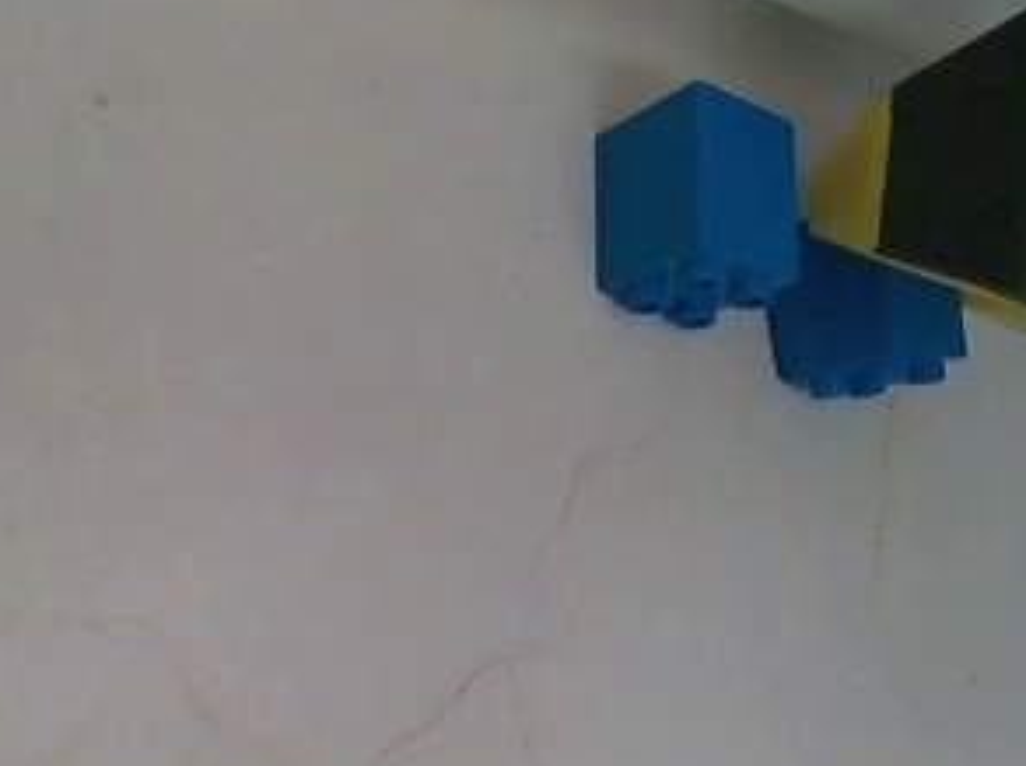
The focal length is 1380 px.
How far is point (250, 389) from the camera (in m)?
0.257
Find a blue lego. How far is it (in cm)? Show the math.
Pixel: (702, 169)
Opposite edges: (698, 85), (698, 327)
Apparent size = 327 - 85 = 242 px
Physical size ≈ 5.2 cm
Depth = focal length × physical size / apparent size = 1380 × 5.2 / 242 = 29.7 cm
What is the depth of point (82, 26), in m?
0.247
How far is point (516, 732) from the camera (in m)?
0.281
